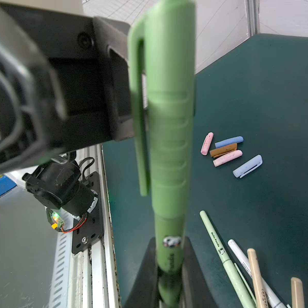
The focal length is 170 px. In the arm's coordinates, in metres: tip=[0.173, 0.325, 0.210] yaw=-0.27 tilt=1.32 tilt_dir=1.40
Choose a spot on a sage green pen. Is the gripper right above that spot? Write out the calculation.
Sage green pen: pixel (169, 231)
Going straight down, the gripper lands at: (225, 307)
Offset right in the picture ≈ 0.014 m (as if seen from straight overhead; perspective puts the point's pixel left of the landing spot)
Offset up in the picture ≈ -0.010 m (as if seen from straight overhead; perspective puts the point's pixel above the landing spot)
Picture right, in the arm's axes = (cos(yaw), sin(yaw)) = (cos(-0.27), sin(-0.27)) = (0.964, -0.267)
Picture up, in the arm's axes = (-sin(yaw), cos(yaw)) = (0.267, 0.964)
Move = offset right × picture right + offset up × picture up = 0.014 × (0.964, -0.267) + (-0.010) × (0.267, 0.964) = (0.011, -0.013) m
Target = tip + move = (0.173, 0.325) + (0.011, -0.013) = (0.184, 0.312) m
Distance to move = √(0.011² + (-0.013)²) = 0.017 m
Lined up (within 0.02 m)? 0.017 < 0.02, so yes
